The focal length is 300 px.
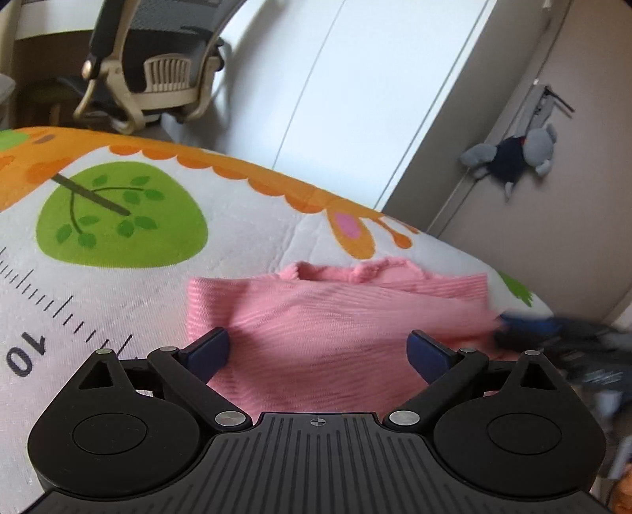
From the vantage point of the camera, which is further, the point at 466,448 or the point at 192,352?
the point at 192,352

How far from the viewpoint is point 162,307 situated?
0.160 meters

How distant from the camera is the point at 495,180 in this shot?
0.906 m

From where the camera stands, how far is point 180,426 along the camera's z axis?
5.5cm

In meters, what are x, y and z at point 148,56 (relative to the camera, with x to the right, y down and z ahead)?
(-0.476, -0.573, 0.579)

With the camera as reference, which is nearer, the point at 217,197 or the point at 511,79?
the point at 217,197

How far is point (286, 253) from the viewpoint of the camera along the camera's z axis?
238 mm

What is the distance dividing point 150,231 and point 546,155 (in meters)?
0.995

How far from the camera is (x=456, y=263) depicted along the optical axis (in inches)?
12.95

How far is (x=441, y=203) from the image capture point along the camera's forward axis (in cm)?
103.3

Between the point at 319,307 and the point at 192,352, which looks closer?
the point at 192,352

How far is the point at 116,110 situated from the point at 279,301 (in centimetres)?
82.2

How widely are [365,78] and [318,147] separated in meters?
0.232

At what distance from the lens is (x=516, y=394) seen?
62 millimetres

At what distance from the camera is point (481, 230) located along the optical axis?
0.992 m

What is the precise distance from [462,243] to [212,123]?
43.24 inches

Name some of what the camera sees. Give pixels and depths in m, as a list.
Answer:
- printed mat (119, 277): 0.160 m
- pink sweater (336, 316): 0.157 m

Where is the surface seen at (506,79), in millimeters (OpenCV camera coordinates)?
(587, -574, 664)
